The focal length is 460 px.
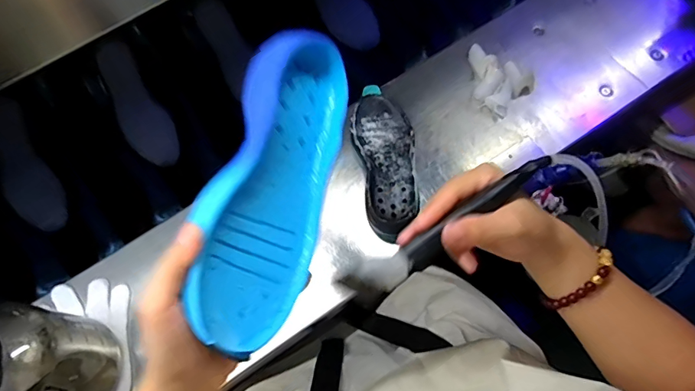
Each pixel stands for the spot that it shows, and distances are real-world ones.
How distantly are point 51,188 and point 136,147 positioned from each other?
5.78 inches

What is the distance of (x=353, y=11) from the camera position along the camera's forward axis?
0.791 m

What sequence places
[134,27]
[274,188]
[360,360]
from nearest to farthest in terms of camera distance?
[274,188] < [360,360] < [134,27]

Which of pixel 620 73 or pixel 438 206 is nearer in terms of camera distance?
pixel 438 206

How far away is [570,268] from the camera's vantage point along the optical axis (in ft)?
1.117

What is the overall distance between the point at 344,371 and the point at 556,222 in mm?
304

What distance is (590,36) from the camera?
72.3cm

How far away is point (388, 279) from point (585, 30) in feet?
2.096

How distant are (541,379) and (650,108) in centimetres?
76.9

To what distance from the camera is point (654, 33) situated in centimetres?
72.0

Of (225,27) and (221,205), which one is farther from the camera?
(225,27)

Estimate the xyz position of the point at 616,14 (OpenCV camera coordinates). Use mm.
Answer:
(437, -294, 740)

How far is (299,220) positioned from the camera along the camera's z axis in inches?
13.60

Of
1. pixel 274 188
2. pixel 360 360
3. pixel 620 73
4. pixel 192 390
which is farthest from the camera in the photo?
pixel 620 73

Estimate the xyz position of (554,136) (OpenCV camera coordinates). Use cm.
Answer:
(30.1, -8.5, 66.2)

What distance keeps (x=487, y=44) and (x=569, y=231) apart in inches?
17.92

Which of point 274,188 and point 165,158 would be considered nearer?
point 274,188

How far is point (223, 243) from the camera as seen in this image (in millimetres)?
297

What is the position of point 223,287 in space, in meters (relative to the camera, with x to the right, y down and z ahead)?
(-0.078, 0.059, 0.289)

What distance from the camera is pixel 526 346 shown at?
0.497 meters

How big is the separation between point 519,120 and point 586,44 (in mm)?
180

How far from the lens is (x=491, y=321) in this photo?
0.523 m

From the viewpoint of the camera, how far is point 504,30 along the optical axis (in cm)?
72.7
